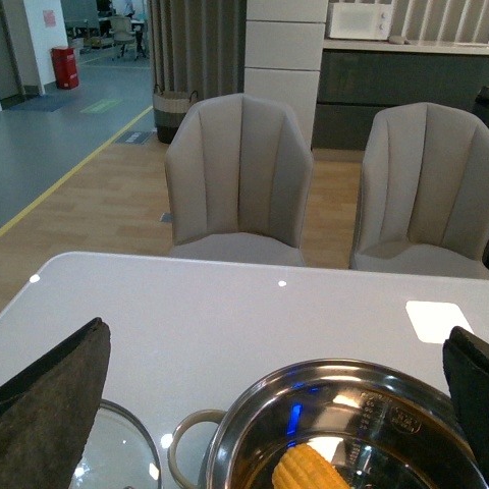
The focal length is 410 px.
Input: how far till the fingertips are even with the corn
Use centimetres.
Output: 12.0cm.
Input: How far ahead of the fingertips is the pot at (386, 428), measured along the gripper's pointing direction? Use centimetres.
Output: 17.2cm.
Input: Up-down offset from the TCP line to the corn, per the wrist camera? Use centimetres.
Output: 25.2cm down.
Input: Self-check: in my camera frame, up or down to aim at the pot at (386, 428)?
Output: Down.
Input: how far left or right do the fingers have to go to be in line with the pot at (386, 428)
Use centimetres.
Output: 13.4cm right.
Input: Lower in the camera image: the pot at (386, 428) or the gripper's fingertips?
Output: The pot at (386, 428).
